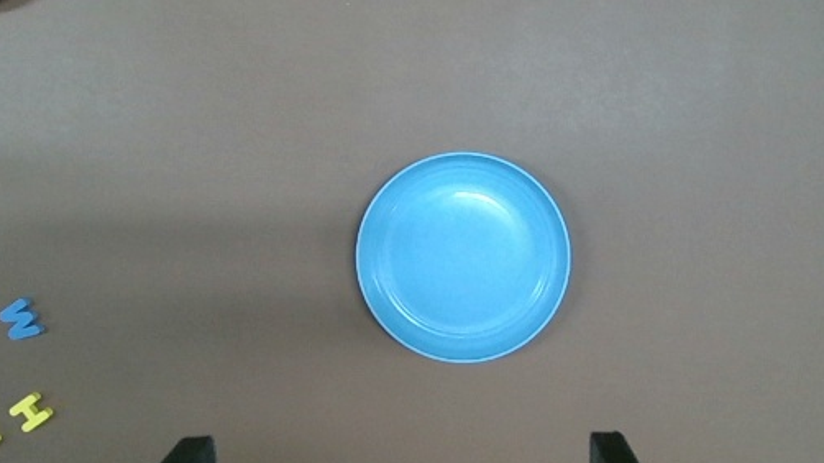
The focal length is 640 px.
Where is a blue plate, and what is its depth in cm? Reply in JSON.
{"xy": [463, 248], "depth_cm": 60.2}
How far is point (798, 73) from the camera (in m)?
0.58
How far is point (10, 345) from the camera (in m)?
0.63
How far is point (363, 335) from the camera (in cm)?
62.0
